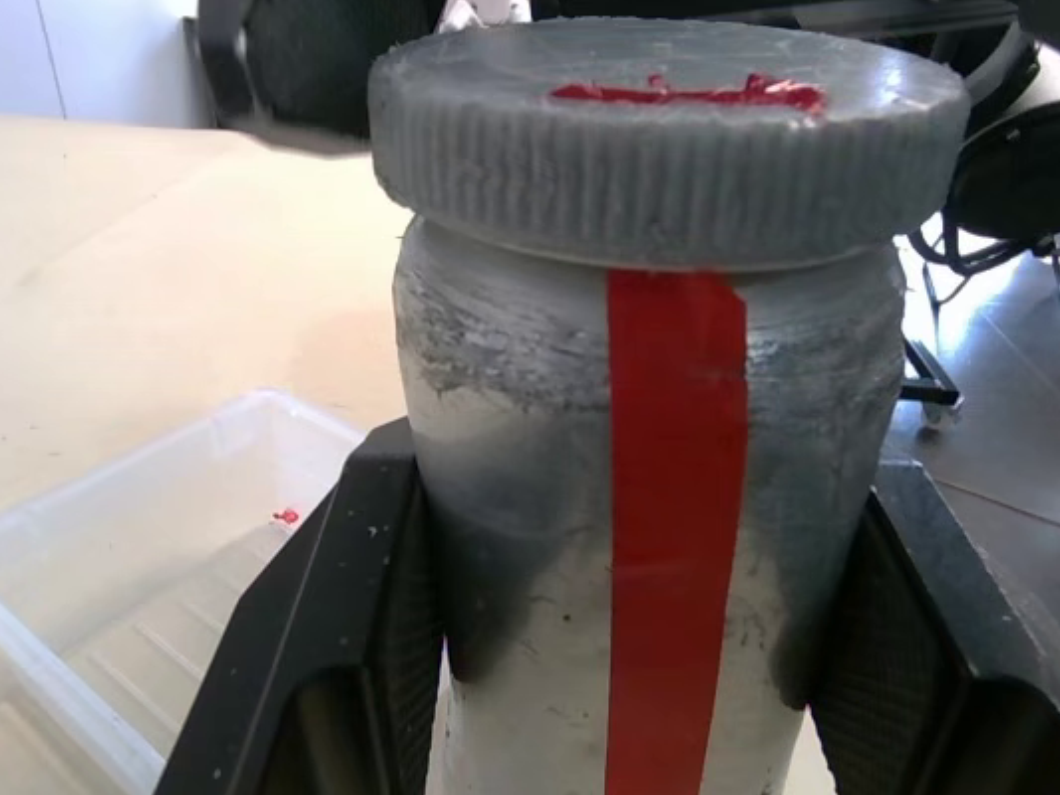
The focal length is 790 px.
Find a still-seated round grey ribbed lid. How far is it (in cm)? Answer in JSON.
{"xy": [502, 138], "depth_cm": 5.4}
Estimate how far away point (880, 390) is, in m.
0.063
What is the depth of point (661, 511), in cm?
6.1
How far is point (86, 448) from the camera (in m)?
0.270
